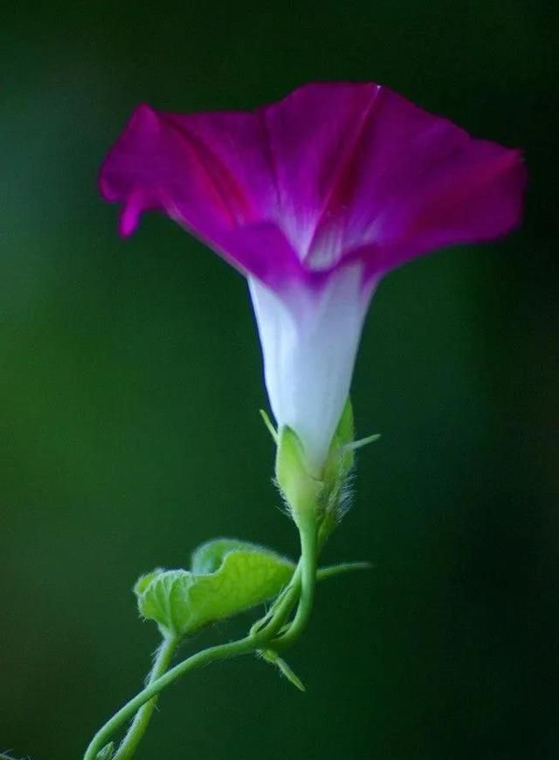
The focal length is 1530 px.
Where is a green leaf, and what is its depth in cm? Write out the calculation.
Location: (211, 585)
Edge pixels: (140, 610), (290, 561)
Apparent size = sqrt((290 - 140)^2 + (610 - 561)^2) = 158 px
Physical size ≈ 2.1 cm
Distance = focal length * physical size / apparent size = 1530 * 2.1 / 158 = 20.3 cm
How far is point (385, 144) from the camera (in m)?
0.21
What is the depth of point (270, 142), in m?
0.21
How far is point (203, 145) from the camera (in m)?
0.21
